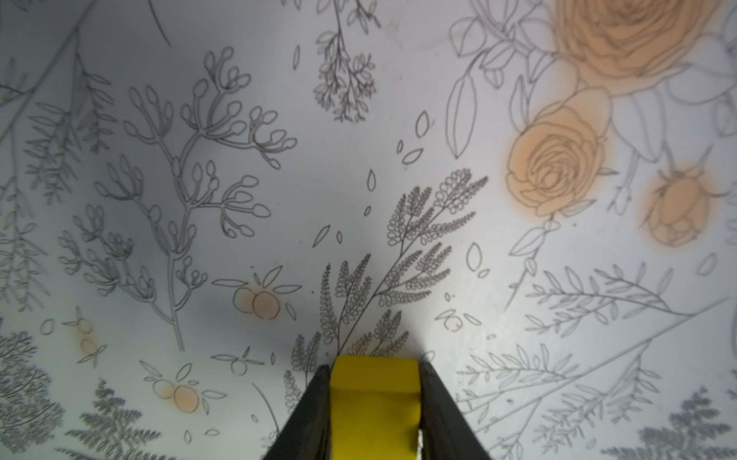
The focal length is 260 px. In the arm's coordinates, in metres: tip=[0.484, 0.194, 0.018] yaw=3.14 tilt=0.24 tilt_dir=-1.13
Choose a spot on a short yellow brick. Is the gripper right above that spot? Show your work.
Short yellow brick: at (374, 385)
Where the gripper would land: (373, 378)
Gap right in the picture ≈ 0.001 m
Gap up in the picture ≈ 0.008 m, after correcting for the viewing angle (in raw pixels, the point is below the landing spot)
Picture right, in the arm's axes = (cos(yaw), sin(yaw)) = (cos(3.14), sin(3.14)) = (-1.000, 0.002)
Picture up, in the arm's axes = (-sin(yaw), cos(yaw)) = (-0.002, -1.000)
Move = gap right * picture right + gap up * picture up = 0.001 * (-1.000, 0.002) + 0.008 * (-0.002, -1.000) = (-0.001, -0.008) m
New position = tip + move = (0.484, 0.194) + (-0.001, -0.008) = (0.483, 0.186) m
Distance to move = sqrt((-0.001)^2 + (-0.008)^2) = 0.008 m
Lined up (within 0.02 m)? 0.008 < 0.02, so yes
